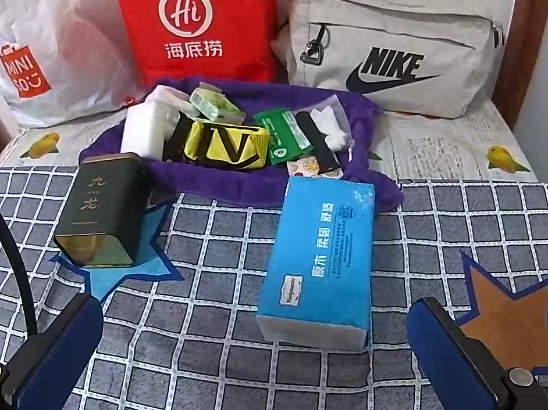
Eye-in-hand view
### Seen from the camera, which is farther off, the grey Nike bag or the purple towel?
grey Nike bag

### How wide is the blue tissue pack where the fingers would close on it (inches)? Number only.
3.3

